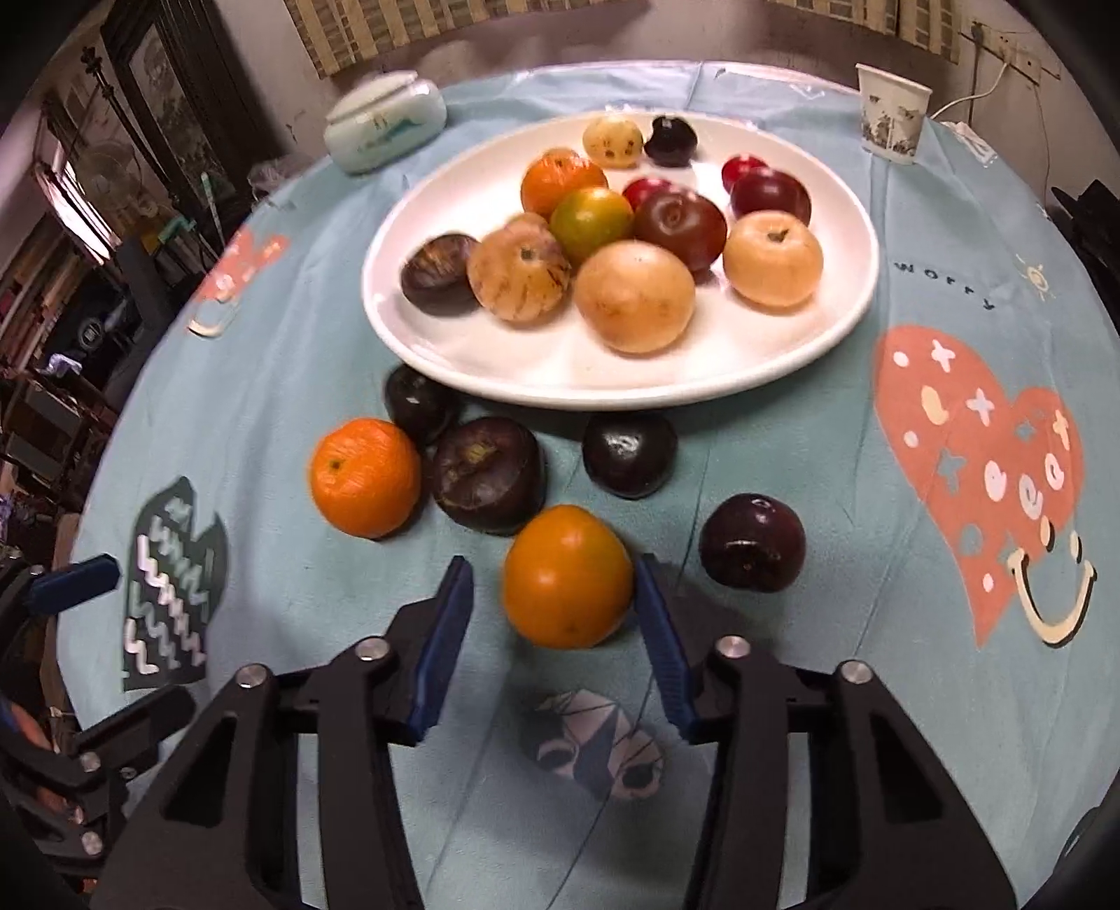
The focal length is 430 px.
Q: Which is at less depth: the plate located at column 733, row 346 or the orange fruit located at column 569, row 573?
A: Measured from the camera, the closer of the plate located at column 733, row 346 and the orange fruit located at column 569, row 573 is the orange fruit.
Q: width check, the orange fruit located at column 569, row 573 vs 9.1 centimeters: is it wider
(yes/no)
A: no
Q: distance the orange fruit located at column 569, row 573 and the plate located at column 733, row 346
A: The 3D distance between the orange fruit located at column 569, row 573 and the plate located at column 733, row 346 comes to 0.108 meters.
